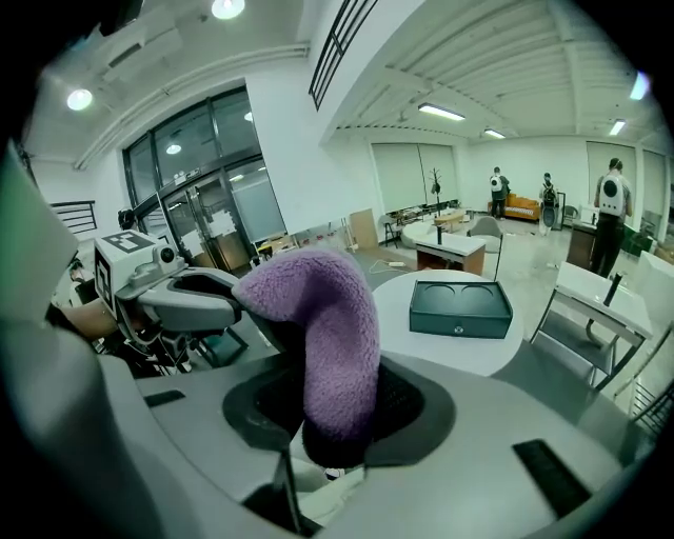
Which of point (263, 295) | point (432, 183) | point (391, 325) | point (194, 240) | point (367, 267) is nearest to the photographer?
point (263, 295)

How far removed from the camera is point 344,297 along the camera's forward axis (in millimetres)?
73

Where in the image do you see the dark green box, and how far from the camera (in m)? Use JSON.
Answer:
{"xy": [460, 306], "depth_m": 0.333}

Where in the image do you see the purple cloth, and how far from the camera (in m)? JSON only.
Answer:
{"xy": [328, 326], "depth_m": 0.072}

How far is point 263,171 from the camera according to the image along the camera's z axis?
291.7cm

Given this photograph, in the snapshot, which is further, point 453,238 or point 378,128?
point 378,128

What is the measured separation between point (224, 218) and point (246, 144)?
66.24 inches

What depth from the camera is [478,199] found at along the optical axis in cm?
398.8

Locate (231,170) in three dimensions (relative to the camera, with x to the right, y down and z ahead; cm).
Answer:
(-235.1, -217.5, 267.3)

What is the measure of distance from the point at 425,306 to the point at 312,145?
374.9 centimetres

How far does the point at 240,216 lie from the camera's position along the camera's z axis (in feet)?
9.961

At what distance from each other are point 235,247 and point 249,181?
1.502 m

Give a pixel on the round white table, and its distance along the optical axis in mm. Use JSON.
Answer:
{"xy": [448, 355], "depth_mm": 301}

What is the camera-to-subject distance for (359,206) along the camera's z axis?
356.9 cm

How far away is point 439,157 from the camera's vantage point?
3998 mm

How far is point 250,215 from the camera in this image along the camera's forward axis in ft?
10.169

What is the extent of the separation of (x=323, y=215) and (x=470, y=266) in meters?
2.890

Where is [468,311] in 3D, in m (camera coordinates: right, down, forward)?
(0.302, 0.095, 0.313)

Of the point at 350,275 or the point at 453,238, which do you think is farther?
the point at 453,238

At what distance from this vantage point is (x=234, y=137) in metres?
2.428
